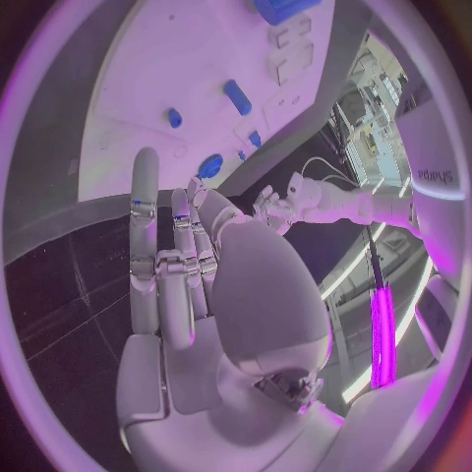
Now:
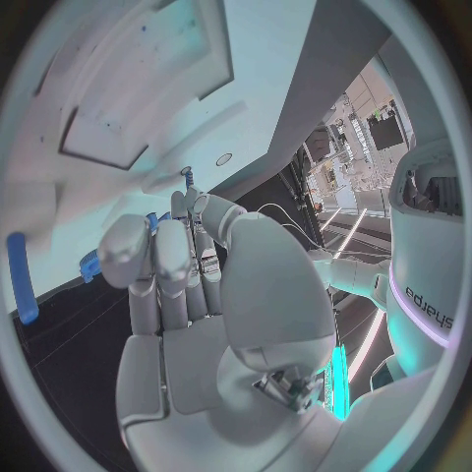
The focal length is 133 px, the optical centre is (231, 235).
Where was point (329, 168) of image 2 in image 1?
[368, 133]
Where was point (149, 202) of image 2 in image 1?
[258, 119]
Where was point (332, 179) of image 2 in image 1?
[373, 145]
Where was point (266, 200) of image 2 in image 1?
[311, 155]
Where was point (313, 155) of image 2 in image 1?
[350, 120]
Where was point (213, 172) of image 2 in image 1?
[287, 110]
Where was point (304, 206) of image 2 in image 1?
[345, 159]
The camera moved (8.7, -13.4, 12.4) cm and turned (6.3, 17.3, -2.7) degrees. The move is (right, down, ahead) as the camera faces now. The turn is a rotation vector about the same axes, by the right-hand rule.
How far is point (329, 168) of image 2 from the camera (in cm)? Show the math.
Match in image 1: (368, 133)
Lens distortion: too large to triangulate
Estimated depth ≈ 264.7 cm
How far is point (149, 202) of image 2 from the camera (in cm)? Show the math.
Match in image 1: (258, 119)
Lens distortion: too large to triangulate
Estimated depth ≈ 13.9 cm
